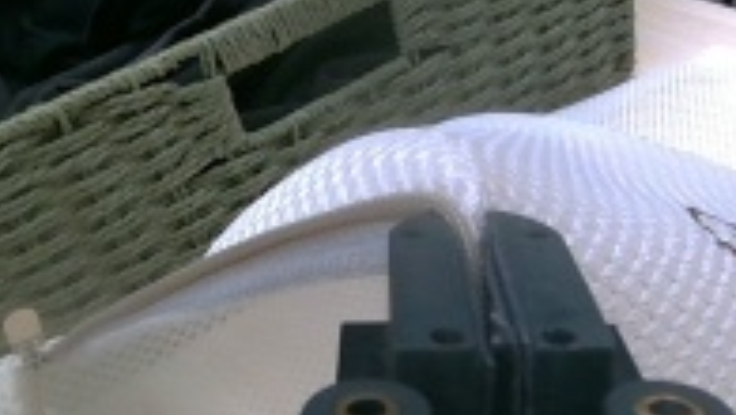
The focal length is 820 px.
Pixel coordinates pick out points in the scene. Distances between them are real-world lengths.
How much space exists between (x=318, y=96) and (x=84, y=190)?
10.2 cm

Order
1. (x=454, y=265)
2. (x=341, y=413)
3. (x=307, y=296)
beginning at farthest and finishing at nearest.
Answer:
1. (x=307, y=296)
2. (x=454, y=265)
3. (x=341, y=413)

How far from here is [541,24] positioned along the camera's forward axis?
1.286 feet

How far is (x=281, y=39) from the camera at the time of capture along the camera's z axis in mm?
319

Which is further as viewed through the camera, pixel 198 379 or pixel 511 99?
pixel 511 99

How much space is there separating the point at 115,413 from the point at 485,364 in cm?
10.2

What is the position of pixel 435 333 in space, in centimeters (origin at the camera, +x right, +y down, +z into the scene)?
(0.7, 1.3, 8.1)

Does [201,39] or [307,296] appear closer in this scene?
[307,296]

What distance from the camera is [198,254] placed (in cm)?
33.3

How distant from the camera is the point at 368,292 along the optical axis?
147 mm

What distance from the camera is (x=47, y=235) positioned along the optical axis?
0.972ft

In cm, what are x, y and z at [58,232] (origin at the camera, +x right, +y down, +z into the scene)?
(-11.1, 0.9, 29.8)

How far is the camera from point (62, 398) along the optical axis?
6.36 inches

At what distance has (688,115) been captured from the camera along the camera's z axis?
15.67 inches

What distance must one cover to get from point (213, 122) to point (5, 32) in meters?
0.135

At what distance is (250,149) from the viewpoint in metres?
0.330

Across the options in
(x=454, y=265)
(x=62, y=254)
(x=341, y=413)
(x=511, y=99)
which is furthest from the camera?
(x=511, y=99)

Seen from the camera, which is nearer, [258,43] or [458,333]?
[458,333]

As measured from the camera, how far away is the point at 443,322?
0.082m

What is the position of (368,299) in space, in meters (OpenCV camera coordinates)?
(0.000, 0.017, 0.147)

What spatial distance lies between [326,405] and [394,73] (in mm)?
295

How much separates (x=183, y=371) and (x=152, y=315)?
0.014 m

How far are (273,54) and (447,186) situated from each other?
20.8 cm
